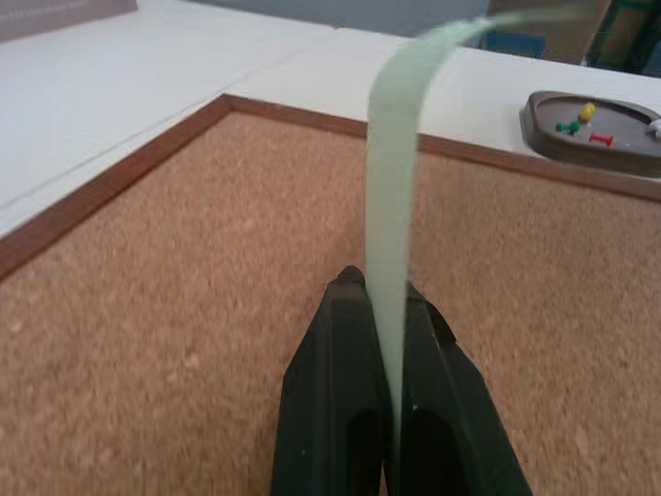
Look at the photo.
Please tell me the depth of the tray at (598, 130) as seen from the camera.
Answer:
0.268 m
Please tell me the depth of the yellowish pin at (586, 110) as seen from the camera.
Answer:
0.278 m
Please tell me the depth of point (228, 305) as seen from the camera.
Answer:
0.136 m
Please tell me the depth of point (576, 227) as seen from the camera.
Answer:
0.180 m
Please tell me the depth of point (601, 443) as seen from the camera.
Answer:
0.107 m
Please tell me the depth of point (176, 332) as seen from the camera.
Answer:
0.126 m
